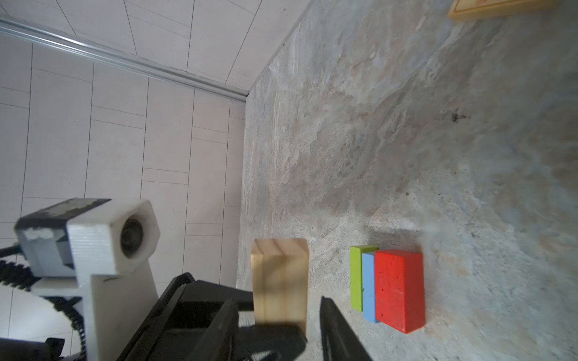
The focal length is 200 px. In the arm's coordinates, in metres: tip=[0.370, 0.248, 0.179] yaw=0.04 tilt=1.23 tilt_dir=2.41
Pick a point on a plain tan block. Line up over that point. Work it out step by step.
Plain tan block: at (280, 282)
Going straight down, the gripper lands at: (453, 283)
Error right in the image ≈ -0.005 m
Error up in the image ≈ 0.011 m
Image right, in the arm's axes = (cos(yaw), sin(yaw)) = (cos(0.04), sin(0.04)) = (0.999, 0.040)
Image up, in the arm's axes = (-sin(yaw), cos(yaw)) = (-0.040, 0.999)
Move = error right × image right + error up × image up = -0.005 × (0.999, 0.040) + 0.011 × (-0.040, 0.999) = (-0.005, 0.011) m
Target = tip + move = (0.370, 0.248) + (-0.005, 0.011) = (0.365, 0.259) m
Length of the move = √((-0.005)² + 0.011²) = 0.012 m
Lined up already (within 0.02 m)? 0.012 < 0.02, so yes
